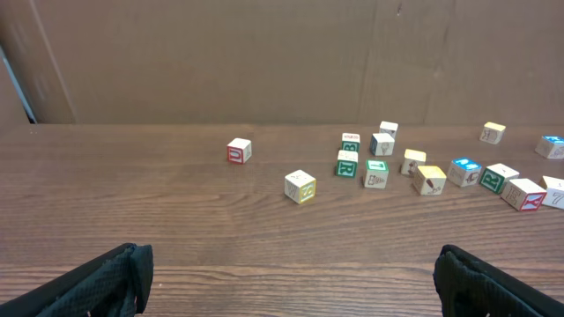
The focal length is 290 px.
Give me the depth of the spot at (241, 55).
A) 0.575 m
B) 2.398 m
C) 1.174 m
A
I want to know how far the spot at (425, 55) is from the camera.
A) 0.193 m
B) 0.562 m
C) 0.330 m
B
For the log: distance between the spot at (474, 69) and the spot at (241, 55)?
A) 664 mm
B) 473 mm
B
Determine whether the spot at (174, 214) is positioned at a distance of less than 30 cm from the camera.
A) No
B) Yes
A
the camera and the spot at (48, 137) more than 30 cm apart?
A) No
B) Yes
B
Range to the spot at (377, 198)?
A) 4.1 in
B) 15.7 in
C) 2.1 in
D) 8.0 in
B
